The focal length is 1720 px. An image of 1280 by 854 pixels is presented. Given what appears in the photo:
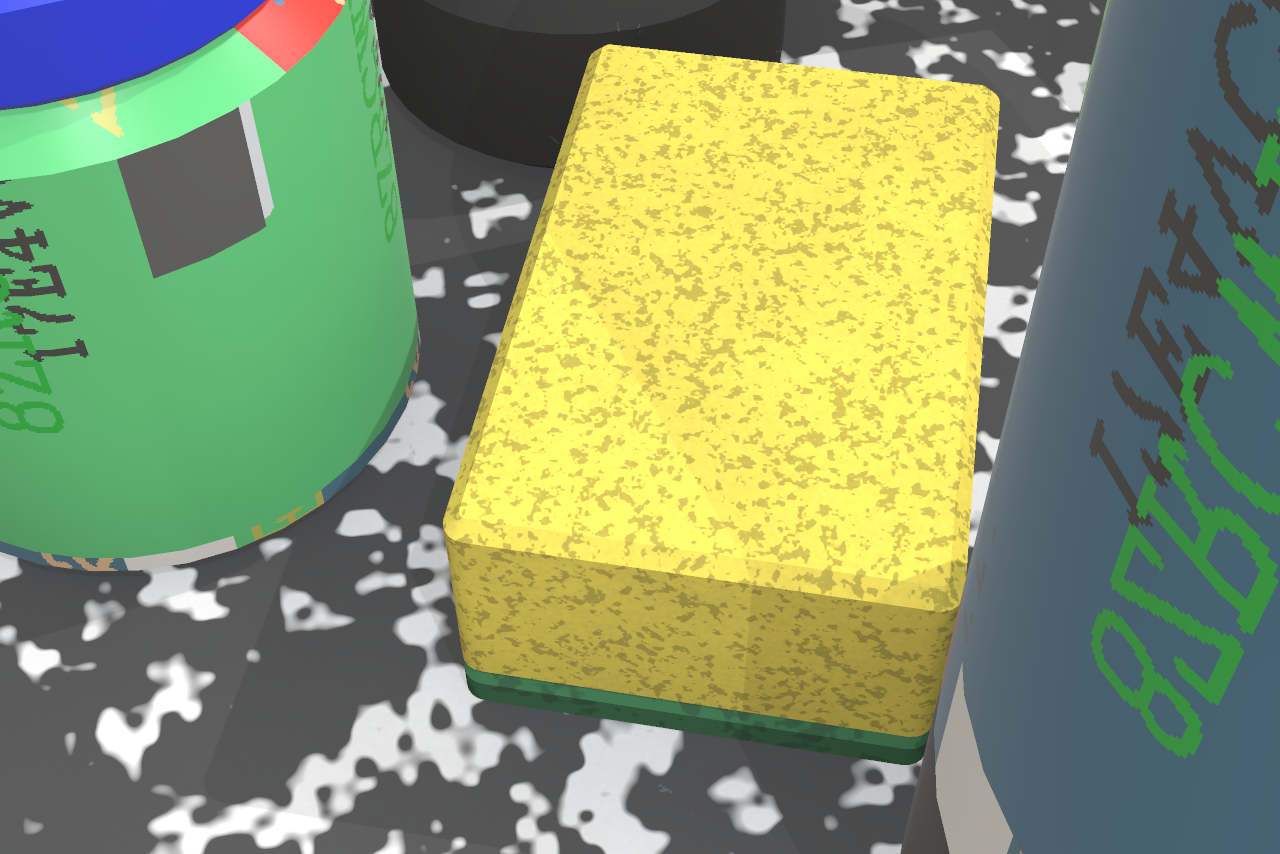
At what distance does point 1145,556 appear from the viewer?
112mm

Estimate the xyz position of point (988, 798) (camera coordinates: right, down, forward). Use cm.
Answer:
(3.1, 3.3, 15.2)

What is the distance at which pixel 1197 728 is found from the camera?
0.114 metres

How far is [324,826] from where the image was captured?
21.3cm

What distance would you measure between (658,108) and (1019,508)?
124 millimetres

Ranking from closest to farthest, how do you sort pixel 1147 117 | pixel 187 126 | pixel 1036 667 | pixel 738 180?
pixel 1147 117 → pixel 1036 667 → pixel 187 126 → pixel 738 180

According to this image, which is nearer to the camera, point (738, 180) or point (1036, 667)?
point (1036, 667)

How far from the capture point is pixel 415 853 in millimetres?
211

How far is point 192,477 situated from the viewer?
0.220 metres

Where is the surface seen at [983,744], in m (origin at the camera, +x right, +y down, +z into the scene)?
(0.030, 0.028, 0.151)

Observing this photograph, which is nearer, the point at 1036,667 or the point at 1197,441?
the point at 1197,441

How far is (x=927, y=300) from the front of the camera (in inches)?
8.62

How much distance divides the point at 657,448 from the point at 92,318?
6.6 cm

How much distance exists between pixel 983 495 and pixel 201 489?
0.355 ft

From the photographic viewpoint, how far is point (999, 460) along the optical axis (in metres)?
0.145

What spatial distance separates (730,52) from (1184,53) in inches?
7.53

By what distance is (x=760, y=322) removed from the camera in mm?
217
